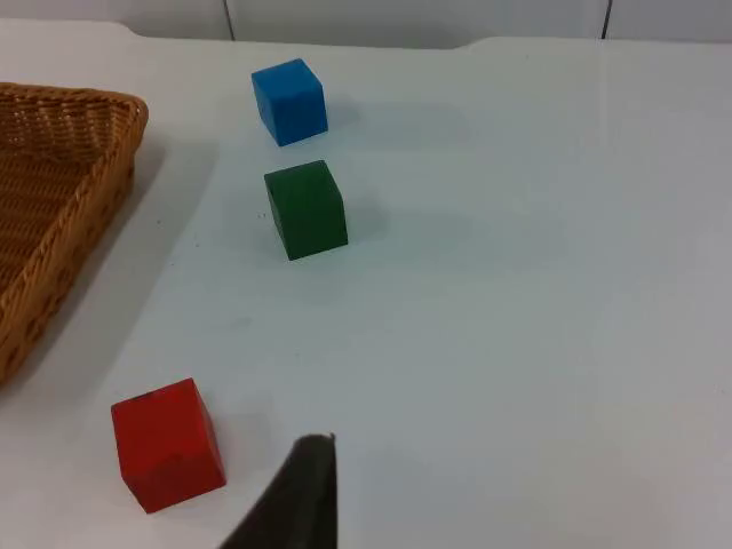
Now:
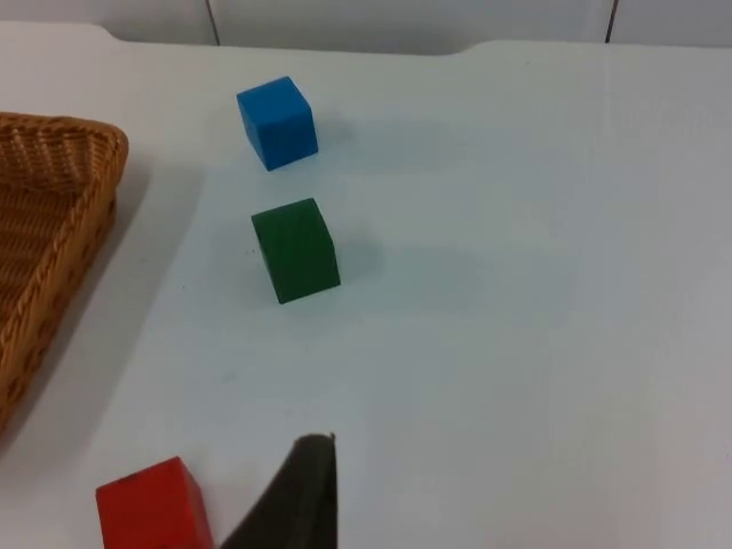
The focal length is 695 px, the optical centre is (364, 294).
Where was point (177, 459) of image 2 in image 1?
[191, 381]
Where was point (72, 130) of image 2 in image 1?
[95, 101]
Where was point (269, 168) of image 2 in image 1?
[280, 144]
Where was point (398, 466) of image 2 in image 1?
[403, 402]
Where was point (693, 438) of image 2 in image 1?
[688, 377]
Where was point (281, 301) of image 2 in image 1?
[291, 258]
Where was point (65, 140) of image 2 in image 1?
[88, 110]
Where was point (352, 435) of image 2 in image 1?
[358, 375]
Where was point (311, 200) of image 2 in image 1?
[322, 162]
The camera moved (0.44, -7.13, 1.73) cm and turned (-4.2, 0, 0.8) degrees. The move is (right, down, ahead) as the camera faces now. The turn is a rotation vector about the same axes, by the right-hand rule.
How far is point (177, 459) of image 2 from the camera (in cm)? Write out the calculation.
Match in image 1: (191, 381)
Lens distortion: small
Without the rotation = (191, 381) rotated by (4.2, 0, -0.8) degrees = (193, 332)
Parallax in y = 332 - 459 = -127 px
Pixels from centre = 332 - 294 = 38 px
Depth = (focal length * move down - pixels from centre * move ahead) / parallax = (695 * (-7.13) - 38 * 1.73) / (-127) = (-4955.35 - 65.74) / (-127) = -5021.09 / (-127) = 39.5 cm
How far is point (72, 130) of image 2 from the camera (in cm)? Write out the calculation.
Match in image 1: (95, 101)
Lens distortion: small
Without the rotation = (95, 101) rotated by (4.2, 0, -0.8) degrees = (86, 49)
Parallax in y = 49 - 130 = -81 px
Pixels from centre = 49 - 294 = -245 px
Depth = (focal length * move down - pixels from centre * move ahead) / parallax = (695 * (-7.13) - (-245) * 1.73) / (-81) = (-4955.35 - (-423.85)) / (-81) = -4531.5 / (-81) = 55.9 cm
